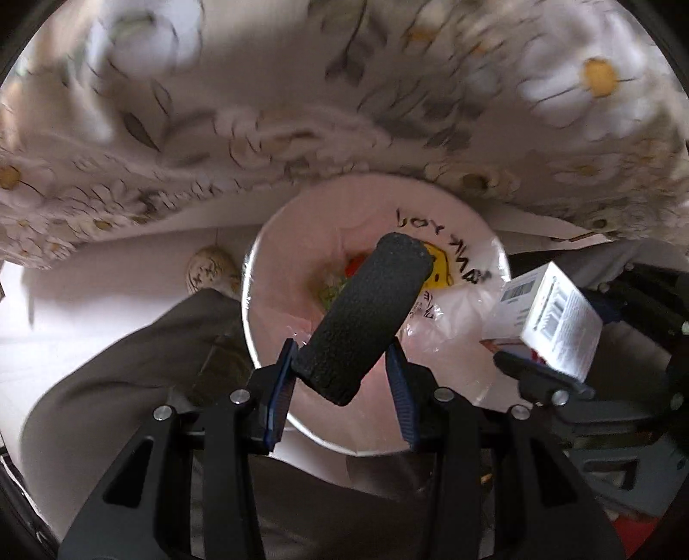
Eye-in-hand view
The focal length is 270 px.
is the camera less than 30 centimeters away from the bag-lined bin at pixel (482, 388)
yes
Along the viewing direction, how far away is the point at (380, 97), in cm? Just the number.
8.2
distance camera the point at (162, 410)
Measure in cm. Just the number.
6.2
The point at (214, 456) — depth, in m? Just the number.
0.049
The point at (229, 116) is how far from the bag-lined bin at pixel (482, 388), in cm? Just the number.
27.3
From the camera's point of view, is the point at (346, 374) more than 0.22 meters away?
no
